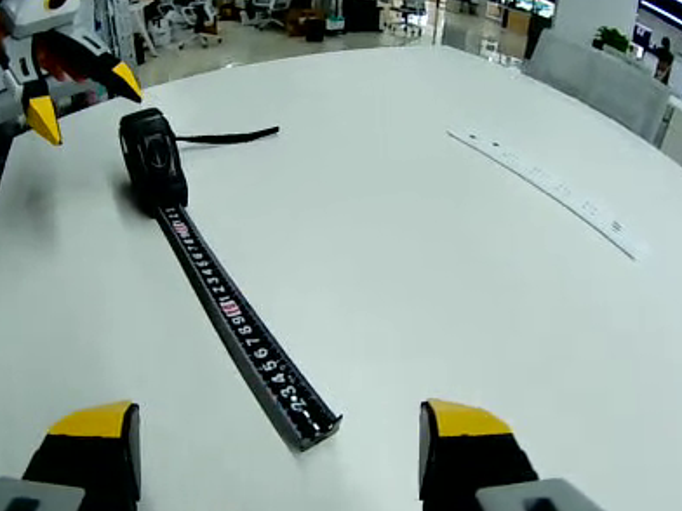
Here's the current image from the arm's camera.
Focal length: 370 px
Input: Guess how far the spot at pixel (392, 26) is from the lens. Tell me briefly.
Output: The spot at pixel (392, 26) lies at roughly 473.8 cm from the camera.
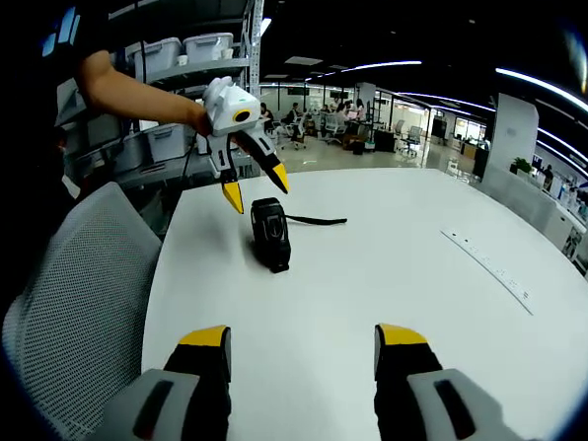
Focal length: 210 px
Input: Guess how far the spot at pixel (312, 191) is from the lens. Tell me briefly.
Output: The spot at pixel (312, 191) lies at roughly 56.0 cm from the camera.
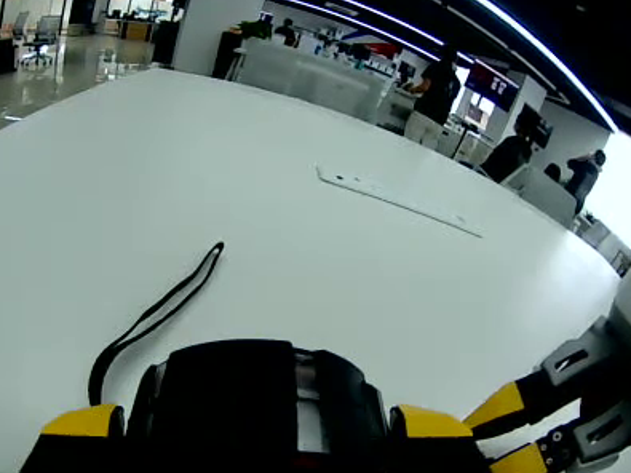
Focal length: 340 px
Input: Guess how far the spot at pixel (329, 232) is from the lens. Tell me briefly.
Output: The spot at pixel (329, 232) lies at roughly 33.7 cm from the camera.
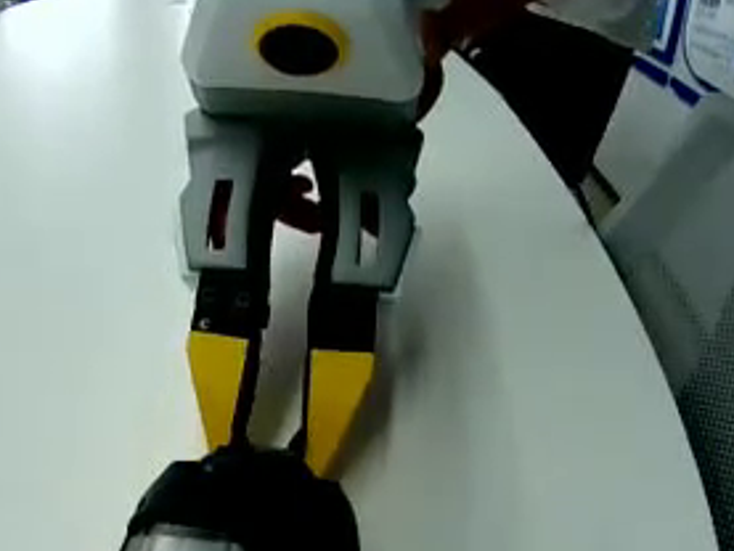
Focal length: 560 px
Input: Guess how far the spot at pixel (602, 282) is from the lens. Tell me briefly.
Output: The spot at pixel (602, 282) lies at roughly 35.3 cm from the camera.
